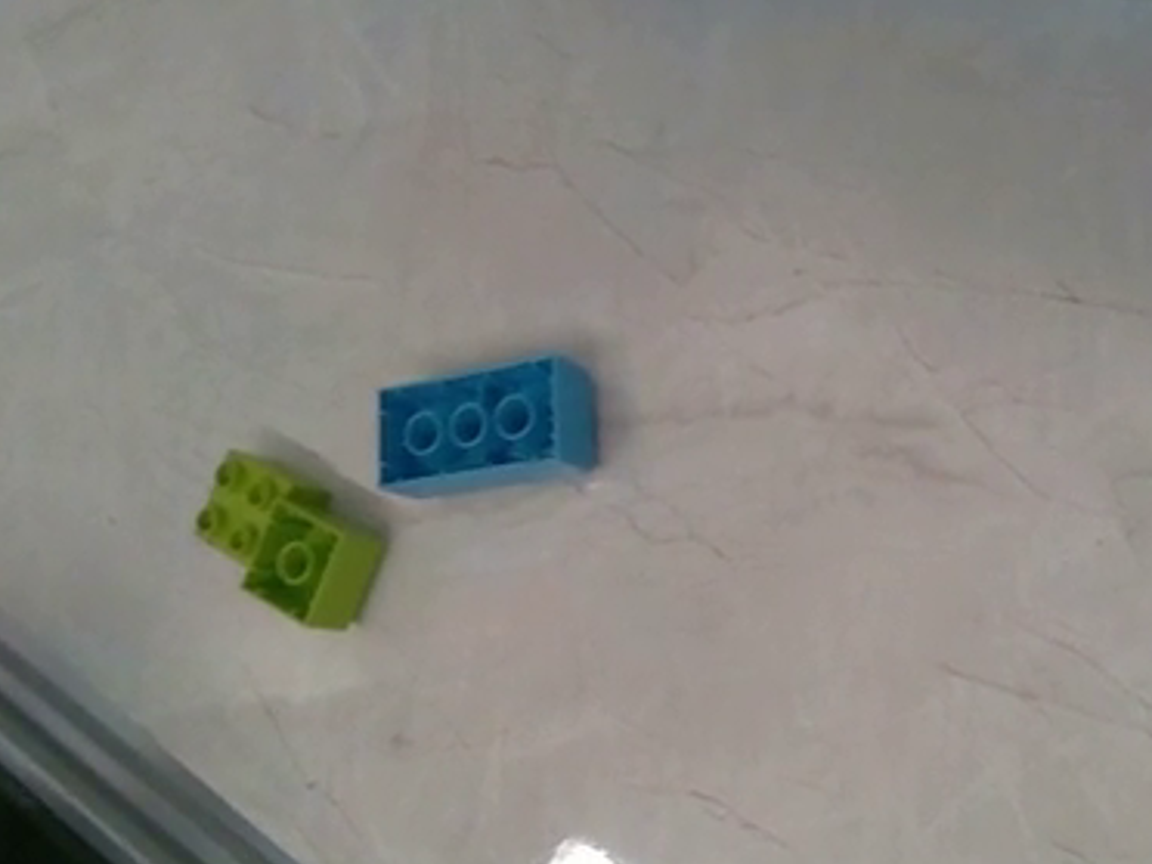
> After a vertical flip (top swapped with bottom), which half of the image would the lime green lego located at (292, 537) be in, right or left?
Left.
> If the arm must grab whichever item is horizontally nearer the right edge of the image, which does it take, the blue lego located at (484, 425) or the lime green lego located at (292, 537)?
The blue lego.
